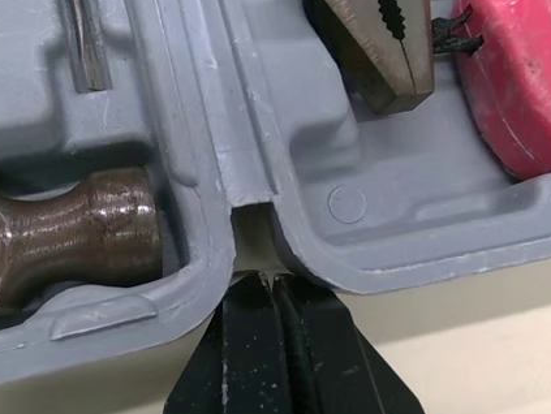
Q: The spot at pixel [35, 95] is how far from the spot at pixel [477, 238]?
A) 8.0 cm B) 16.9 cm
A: A
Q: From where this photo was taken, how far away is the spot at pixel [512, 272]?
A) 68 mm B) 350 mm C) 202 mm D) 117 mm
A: D
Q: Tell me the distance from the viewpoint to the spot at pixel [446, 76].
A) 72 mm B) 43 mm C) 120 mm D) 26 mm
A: C
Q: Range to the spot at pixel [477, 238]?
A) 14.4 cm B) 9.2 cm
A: B
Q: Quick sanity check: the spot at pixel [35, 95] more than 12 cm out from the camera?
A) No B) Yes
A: A
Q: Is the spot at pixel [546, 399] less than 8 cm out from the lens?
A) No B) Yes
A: A
